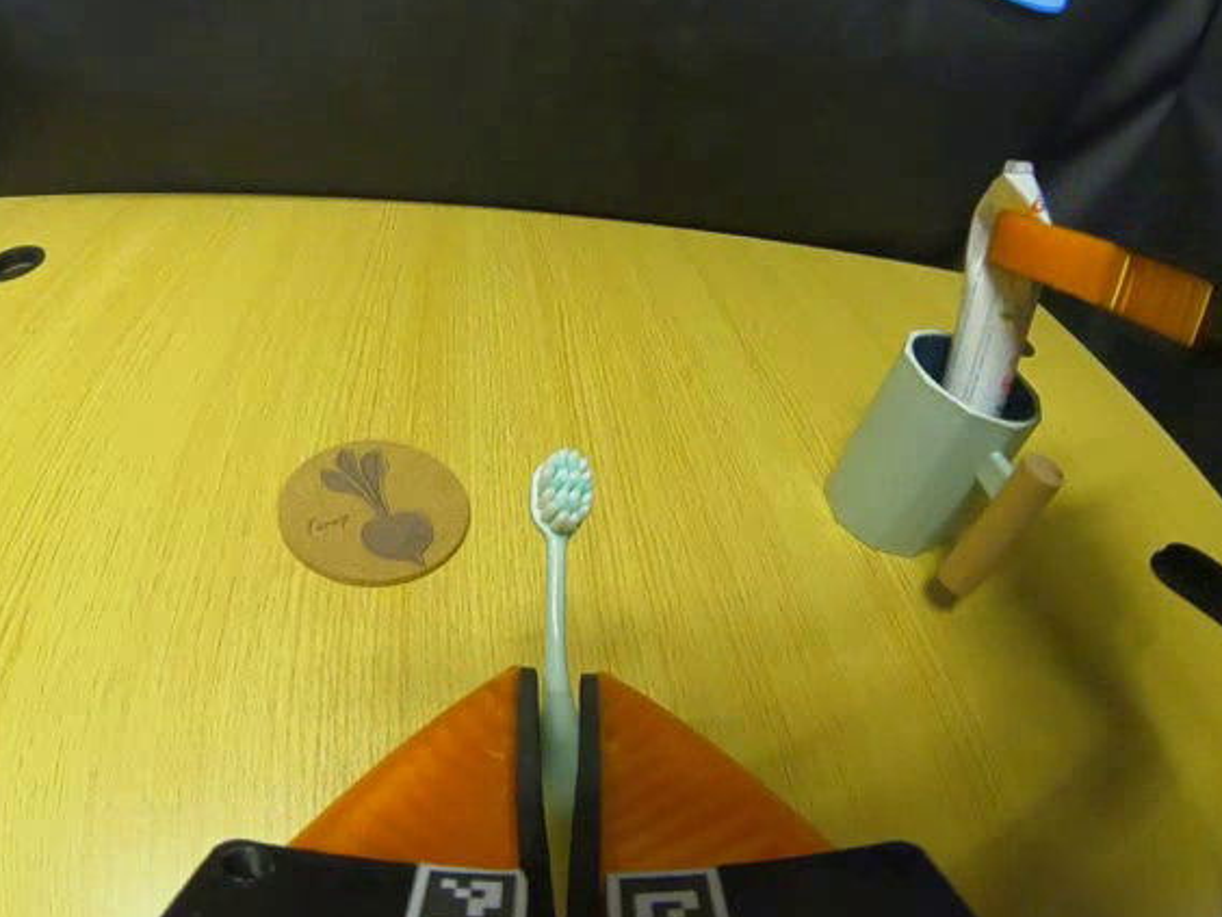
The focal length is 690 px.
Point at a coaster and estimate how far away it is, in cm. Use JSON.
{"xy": [371, 497], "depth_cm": 27.3}
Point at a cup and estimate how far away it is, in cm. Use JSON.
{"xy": [930, 447], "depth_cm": 26.1}
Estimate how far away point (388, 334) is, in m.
0.38
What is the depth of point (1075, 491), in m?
0.36
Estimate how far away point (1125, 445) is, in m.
0.42
